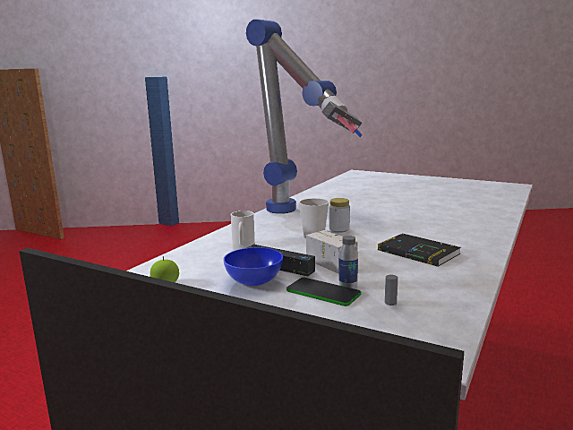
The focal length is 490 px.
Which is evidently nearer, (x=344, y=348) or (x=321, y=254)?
(x=344, y=348)

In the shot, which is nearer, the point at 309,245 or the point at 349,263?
the point at 349,263

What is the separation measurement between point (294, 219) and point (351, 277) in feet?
1.941

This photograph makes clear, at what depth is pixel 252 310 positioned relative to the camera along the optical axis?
2.430 ft

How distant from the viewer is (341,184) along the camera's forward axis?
7.195 ft

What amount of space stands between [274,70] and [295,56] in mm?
85

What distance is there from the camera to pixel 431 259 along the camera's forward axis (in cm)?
124.4

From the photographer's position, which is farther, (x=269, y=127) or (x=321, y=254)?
(x=269, y=127)

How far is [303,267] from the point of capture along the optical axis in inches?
46.98

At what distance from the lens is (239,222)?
4.459ft

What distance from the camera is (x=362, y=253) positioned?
134.2 cm

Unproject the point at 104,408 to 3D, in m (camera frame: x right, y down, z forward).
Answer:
(-0.371, 0.395, 1.003)

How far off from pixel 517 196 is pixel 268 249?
119.7 centimetres

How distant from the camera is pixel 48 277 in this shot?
983mm

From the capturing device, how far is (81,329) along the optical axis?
3.188 ft

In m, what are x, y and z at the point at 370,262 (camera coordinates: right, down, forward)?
(0.219, 0.125, 1.270)

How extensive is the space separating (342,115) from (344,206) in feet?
0.983
